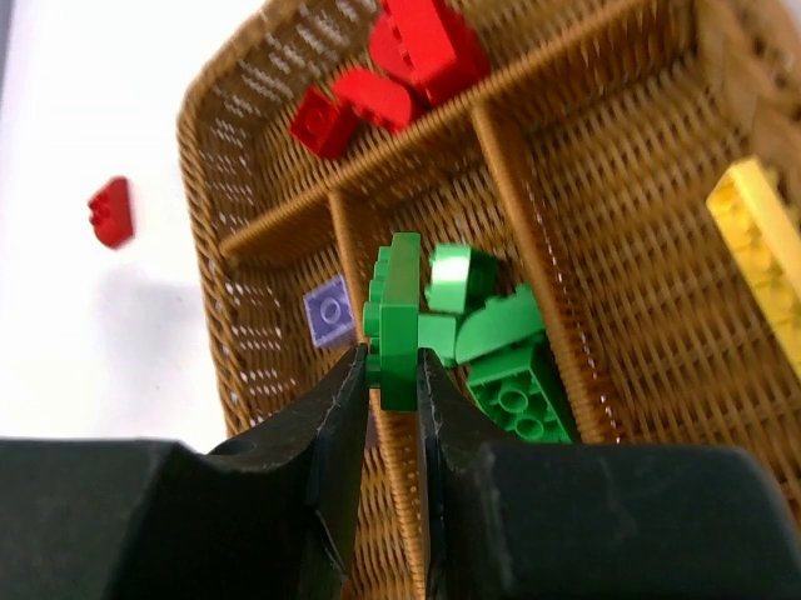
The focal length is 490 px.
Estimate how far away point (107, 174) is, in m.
0.480
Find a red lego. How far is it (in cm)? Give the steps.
Pixel: (109, 206)
Endpoints: (107, 184), (114, 248)
Size in pixels = √((114 - 107)² + (248 - 184)²) = 64 px
Real size ≈ 5.9 cm
Distance = focal length · real size / size in pixels = 490 · 5.9 / 64 = 45.2 cm
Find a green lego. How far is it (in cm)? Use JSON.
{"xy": [393, 300], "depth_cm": 13.2}
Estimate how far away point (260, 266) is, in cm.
30.7
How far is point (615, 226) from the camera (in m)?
0.226
